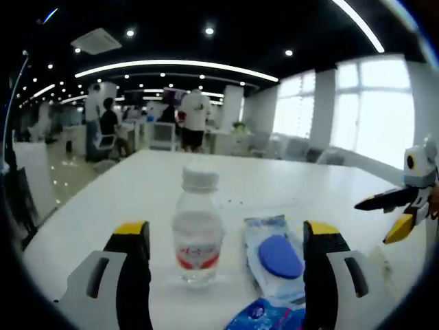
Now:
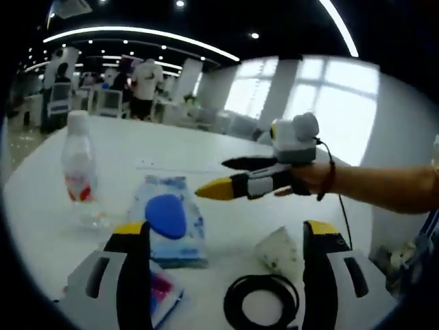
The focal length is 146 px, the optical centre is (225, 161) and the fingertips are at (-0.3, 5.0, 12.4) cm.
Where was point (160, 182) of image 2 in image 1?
[262, 223]
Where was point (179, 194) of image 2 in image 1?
[283, 233]
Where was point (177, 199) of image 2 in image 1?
[284, 239]
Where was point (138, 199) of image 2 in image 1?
[248, 246]
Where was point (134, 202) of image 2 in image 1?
[245, 250]
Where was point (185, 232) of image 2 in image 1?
[302, 271]
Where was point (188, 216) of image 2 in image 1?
[298, 254]
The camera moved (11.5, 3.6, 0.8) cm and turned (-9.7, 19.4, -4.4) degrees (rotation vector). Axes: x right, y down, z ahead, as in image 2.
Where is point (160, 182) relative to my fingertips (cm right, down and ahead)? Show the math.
Same point in image 1: (262, 223)
Lens distortion: too large to triangulate
Depth by eye ≈ 30.4 cm
Right of the camera ≈ -14.8 cm
Down from the camera ≈ 4.9 cm
Offset = (right, down, depth) − fingertips = (-14.8, 4.9, 30.4) − (-0.3, 5.0, 12.4) = (-14.5, -0.1, 18.0) cm
Between the fingers? no
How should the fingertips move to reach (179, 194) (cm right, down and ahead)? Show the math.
Same point in image 1: (283, 233)
Lens distortion: too large to triangulate
Depth by eye ≈ 30.1 cm
Right of the camera ≈ -10.1 cm
Down from the camera ≈ 7.4 cm
Offset = (right, down, depth) − fingertips = (-10.1, 7.4, 30.1) − (-0.3, 5.0, 12.4) = (-9.8, 2.4, 17.7) cm
Between the fingers? no
